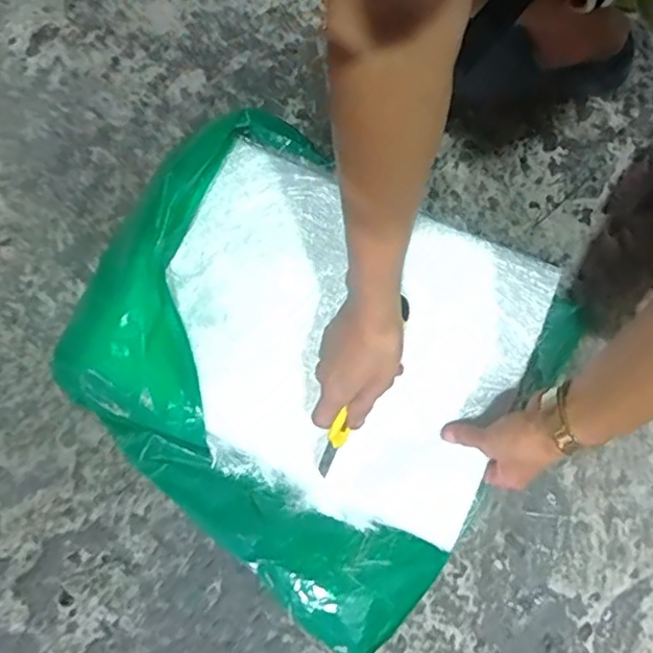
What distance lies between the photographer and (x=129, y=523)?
59.2 cm

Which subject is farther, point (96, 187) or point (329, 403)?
point (96, 187)

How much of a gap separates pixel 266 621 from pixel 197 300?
0.960ft

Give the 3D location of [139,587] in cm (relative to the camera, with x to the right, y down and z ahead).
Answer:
(-16.8, 23.3, 58.2)

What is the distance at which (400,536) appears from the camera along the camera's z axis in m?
0.556

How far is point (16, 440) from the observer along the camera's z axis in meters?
0.613

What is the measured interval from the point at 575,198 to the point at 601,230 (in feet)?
0.138

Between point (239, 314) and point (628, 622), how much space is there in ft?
1.450

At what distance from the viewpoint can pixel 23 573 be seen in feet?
1.942

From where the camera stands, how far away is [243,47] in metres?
0.679

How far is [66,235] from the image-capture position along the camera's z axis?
648mm

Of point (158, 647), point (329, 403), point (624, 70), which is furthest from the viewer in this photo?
point (624, 70)

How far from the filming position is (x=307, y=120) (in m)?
0.654

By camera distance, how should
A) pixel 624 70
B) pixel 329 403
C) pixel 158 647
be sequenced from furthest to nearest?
pixel 624 70, pixel 158 647, pixel 329 403

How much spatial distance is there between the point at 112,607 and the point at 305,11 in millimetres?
646

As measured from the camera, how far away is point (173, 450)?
0.578 metres

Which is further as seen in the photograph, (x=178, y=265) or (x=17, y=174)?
(x=17, y=174)

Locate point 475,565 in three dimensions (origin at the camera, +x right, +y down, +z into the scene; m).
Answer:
(0.135, 0.214, 0.563)

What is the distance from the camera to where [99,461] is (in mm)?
604

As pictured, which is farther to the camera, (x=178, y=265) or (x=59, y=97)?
(x=59, y=97)

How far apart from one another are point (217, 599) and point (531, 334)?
1.222 feet

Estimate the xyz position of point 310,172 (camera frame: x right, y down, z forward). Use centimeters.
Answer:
(-1.6, -15.6, 60.3)

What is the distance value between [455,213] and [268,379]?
0.258 meters
